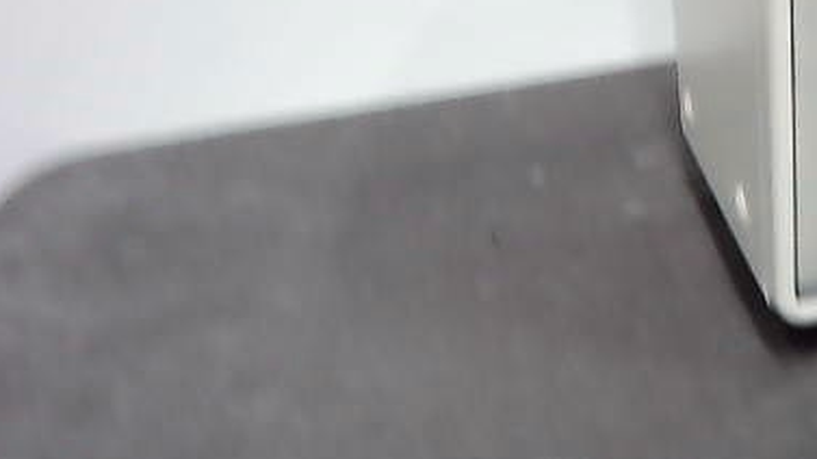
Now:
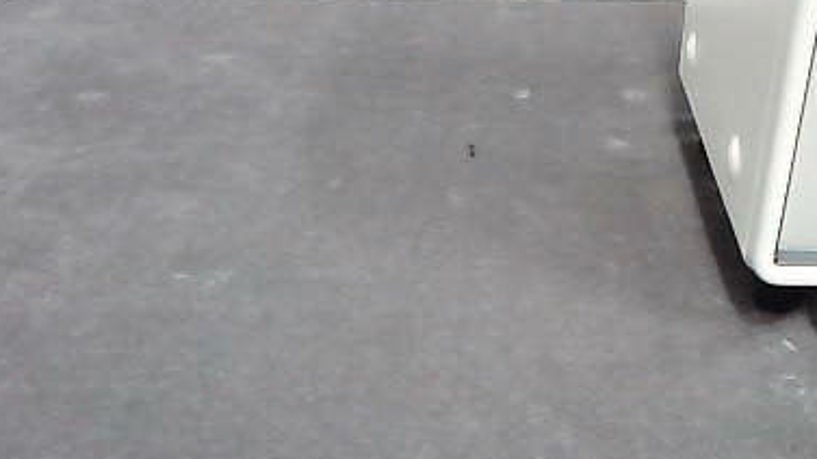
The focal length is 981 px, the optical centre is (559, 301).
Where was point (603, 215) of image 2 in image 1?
[628, 280]
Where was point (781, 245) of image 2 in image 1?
[800, 282]
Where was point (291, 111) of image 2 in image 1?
[320, 231]
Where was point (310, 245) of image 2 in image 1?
[351, 355]
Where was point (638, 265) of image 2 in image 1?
[668, 323]
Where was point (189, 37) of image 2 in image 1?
[219, 178]
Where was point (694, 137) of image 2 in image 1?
[705, 190]
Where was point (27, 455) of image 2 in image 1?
out of view
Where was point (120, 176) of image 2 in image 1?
[167, 318]
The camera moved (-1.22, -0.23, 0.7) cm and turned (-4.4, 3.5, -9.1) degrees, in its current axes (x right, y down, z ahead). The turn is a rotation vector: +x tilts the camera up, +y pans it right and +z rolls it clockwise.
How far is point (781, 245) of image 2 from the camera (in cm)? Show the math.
Match in image 1: (800, 282)
Lens distortion: small
Without the rotation = (800, 282) rotated by (4.4, -3.5, 9.1) degrees = (744, 241)
Shift in x = 744 − 781 = -37 px
Pixels from centre = 744 − 559 = 185 px
Depth = (focal length × move right − pixels from centre × move ahead) ÷ shift = (981 × (-1.22) − 185 × 0.7) ÷ (-37) = (-1196.82 − 129.5) ÷ (-37) = -1326.32 ÷ (-37) = 35.8 cm
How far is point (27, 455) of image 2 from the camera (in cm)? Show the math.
Match in image 1: out of view, so can't triangulate
Estimated depth ≈ 30.8 cm
